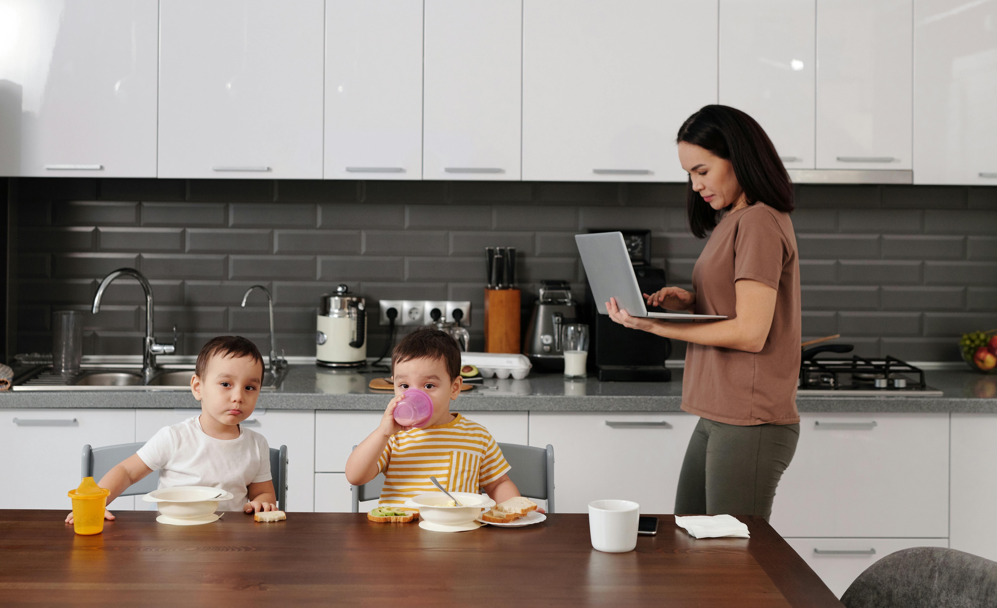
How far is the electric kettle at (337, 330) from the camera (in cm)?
290.4
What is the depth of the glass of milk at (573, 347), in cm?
277.1
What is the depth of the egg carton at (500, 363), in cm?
272.9
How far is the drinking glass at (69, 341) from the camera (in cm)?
282.6
